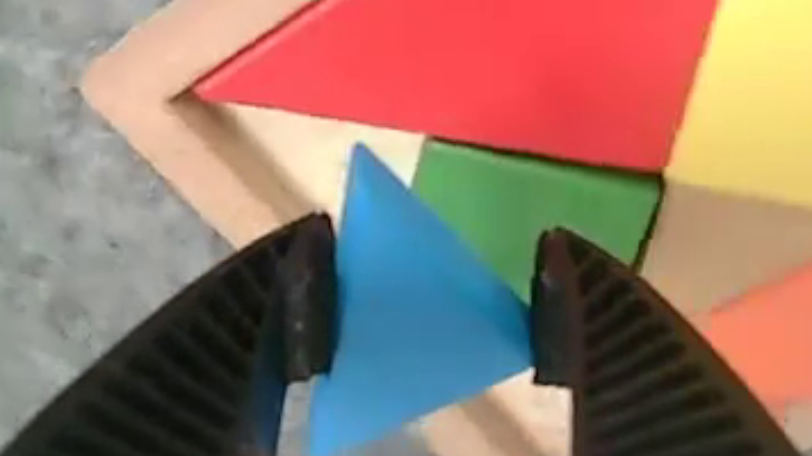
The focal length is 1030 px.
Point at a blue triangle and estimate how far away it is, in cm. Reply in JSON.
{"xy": [432, 327], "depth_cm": 12.8}
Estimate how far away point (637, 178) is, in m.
0.16
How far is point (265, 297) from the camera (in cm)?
11.5
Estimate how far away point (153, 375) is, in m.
0.10
